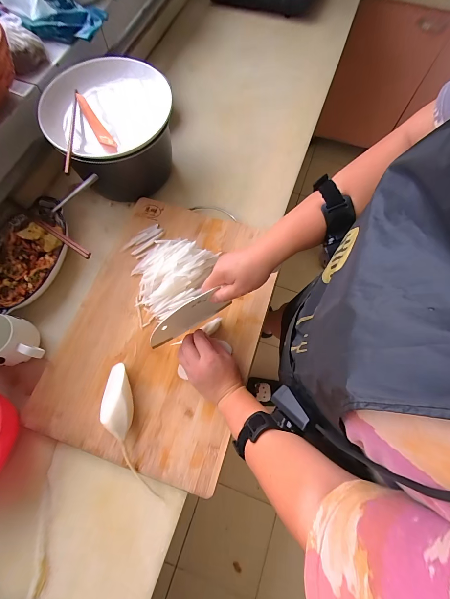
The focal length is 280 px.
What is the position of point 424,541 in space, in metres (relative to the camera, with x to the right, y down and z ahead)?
(0.114, 0.138, 0.159)

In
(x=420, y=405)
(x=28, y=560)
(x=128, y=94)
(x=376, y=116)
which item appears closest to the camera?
(x=420, y=405)

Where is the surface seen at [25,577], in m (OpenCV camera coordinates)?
(-0.290, 0.405, 0.404)

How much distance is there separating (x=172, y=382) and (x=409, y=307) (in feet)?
1.30

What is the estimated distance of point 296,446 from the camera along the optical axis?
1.040 ft

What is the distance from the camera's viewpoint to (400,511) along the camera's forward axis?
0.601 ft

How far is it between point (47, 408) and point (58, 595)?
0.26 meters

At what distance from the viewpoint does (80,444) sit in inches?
17.33

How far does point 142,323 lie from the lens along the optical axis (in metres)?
0.51

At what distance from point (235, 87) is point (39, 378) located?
914 millimetres

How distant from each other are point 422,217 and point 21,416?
1.969 ft

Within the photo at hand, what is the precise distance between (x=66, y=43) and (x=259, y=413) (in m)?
0.87

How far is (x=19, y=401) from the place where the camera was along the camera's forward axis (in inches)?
19.30

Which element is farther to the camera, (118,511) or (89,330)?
(89,330)

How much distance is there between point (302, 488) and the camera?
26.5cm

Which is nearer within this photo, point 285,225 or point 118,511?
point 285,225

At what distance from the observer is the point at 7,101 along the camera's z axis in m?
0.55

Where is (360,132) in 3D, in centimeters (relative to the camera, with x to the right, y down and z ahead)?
(73.8, -91.4, 151.6)

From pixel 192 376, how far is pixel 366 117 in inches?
65.18

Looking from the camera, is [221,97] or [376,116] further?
[376,116]

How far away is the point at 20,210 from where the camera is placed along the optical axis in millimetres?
579

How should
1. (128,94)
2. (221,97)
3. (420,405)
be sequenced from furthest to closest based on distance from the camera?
1. (221,97)
2. (128,94)
3. (420,405)

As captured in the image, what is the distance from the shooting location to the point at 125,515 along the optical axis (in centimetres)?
42.5
